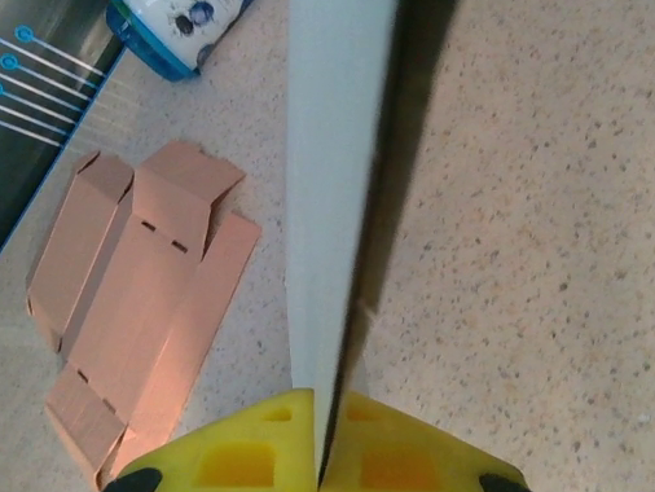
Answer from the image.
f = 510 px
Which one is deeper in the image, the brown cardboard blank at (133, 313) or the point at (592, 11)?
The more distant is the brown cardboard blank at (133, 313).

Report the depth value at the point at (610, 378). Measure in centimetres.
The depth is 22.3 centimetres.

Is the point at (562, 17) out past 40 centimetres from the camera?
No

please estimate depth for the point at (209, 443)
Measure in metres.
Approximately 0.070 metres.

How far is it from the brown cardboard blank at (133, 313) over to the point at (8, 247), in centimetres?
Close to 34.9 centimetres.

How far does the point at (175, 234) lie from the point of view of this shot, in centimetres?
40.2 centimetres from the camera.

